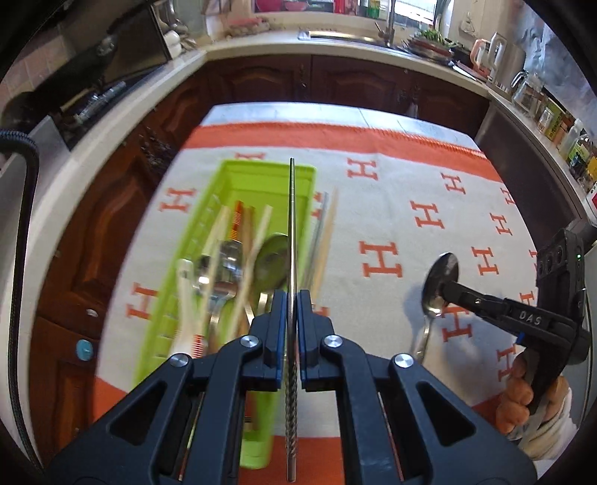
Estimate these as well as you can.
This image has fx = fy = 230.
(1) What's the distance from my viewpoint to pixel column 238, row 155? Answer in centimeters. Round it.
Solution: 34
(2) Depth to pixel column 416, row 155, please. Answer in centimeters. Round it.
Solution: 36
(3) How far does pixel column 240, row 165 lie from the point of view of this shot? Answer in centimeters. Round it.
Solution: 27
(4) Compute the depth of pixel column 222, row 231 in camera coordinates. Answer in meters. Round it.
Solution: 0.25
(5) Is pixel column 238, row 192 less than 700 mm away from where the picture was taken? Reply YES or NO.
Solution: YES
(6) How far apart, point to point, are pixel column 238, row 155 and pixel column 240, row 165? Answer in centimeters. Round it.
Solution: 8
